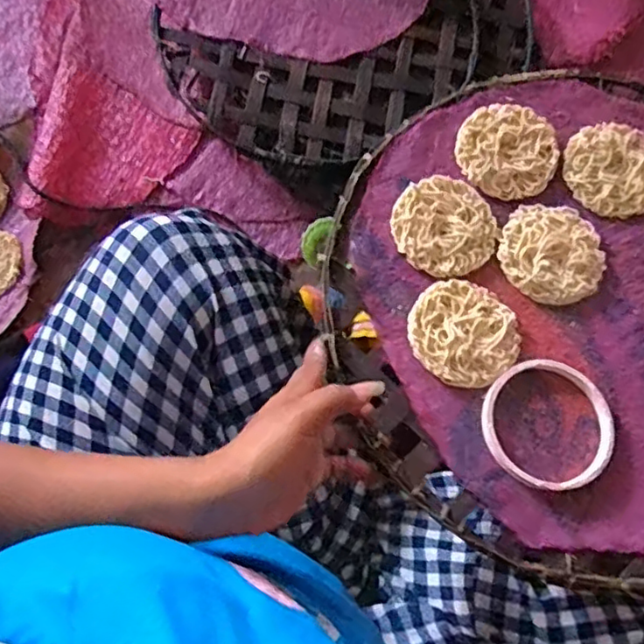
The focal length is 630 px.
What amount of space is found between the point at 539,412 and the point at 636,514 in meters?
0.09

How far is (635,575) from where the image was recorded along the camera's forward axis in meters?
0.41

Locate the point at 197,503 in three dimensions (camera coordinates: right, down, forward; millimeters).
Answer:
(-67, 97, 335)

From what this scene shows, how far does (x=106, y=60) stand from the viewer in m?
0.72

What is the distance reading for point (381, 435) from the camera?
16.47 inches

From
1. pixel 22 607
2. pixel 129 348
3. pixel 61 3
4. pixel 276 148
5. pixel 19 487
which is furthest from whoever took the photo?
pixel 61 3

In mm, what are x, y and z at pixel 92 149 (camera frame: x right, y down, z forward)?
(-257, -194, 703)

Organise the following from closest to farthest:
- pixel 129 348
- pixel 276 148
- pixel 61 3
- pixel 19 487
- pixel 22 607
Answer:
pixel 22 607, pixel 19 487, pixel 129 348, pixel 276 148, pixel 61 3

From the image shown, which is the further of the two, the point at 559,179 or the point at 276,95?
the point at 276,95

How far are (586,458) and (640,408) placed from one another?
57 millimetres

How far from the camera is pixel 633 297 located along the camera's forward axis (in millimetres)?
470

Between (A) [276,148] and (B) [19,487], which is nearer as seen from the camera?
(B) [19,487]

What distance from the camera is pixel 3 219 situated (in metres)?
0.68

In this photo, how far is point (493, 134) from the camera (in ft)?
1.58

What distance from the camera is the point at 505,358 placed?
0.44m

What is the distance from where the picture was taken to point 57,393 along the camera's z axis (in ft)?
1.48

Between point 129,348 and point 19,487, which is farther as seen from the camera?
point 129,348

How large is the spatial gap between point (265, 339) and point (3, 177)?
41.1 cm

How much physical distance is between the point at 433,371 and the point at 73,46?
593 millimetres

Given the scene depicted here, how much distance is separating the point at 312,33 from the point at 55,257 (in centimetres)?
37.7

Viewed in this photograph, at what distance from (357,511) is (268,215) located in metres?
0.34

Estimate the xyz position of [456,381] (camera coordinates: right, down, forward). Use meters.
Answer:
(0.092, 0.040, 0.430)

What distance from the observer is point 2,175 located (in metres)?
0.69
